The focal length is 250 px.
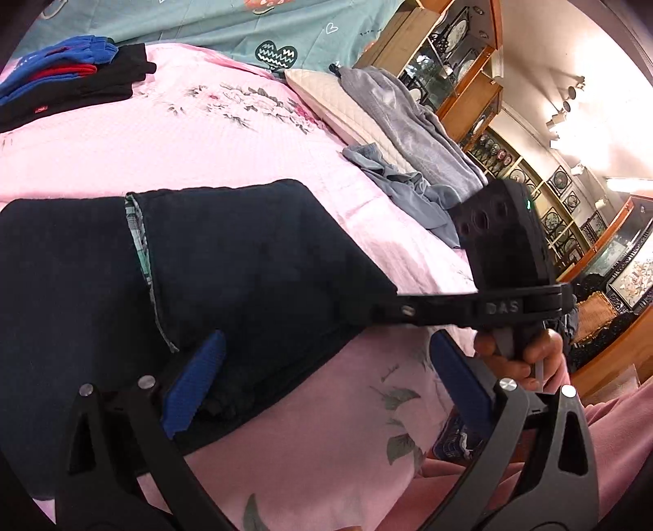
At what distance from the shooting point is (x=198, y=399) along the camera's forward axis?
0.07 m

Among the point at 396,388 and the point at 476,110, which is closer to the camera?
the point at 396,388

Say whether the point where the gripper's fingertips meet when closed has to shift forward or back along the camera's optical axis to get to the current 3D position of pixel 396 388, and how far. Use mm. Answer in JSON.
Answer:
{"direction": "forward", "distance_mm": 21}

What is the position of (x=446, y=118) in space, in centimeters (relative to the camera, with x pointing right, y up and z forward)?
(103.8, 121.7, 173.5)

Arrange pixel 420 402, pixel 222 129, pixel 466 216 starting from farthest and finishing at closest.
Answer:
pixel 222 129, pixel 466 216, pixel 420 402

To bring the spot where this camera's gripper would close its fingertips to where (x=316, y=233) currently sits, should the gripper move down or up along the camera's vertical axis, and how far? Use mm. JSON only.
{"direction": "up", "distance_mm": 56}

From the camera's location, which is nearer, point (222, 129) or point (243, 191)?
point (243, 191)

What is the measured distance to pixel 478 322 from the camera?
107mm

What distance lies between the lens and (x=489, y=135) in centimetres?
300.5

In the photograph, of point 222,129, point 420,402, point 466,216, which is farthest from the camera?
point 222,129

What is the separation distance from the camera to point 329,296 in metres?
0.17

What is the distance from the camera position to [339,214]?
0.972 feet

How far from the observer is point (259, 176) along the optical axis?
27.0 centimetres

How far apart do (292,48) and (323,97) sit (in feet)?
0.88

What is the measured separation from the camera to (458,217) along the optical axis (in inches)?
7.78

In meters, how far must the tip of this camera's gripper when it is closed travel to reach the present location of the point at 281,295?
0.04

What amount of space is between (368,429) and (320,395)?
0.04 m

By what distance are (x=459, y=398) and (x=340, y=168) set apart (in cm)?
40.4

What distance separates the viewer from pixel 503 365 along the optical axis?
13.9 centimetres

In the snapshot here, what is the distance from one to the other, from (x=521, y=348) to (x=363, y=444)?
0.13m

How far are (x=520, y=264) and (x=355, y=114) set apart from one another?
56.3cm

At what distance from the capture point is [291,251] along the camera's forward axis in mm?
179

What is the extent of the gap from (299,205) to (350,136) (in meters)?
0.44

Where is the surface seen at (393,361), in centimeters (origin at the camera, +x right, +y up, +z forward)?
(4.9, -7.5, 16.9)

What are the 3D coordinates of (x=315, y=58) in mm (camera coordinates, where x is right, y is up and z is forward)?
(-36, 689, 656)

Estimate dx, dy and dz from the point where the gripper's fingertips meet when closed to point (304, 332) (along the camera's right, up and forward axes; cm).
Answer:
(-1.3, -0.8, 1.4)

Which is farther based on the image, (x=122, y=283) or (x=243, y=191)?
(x=243, y=191)
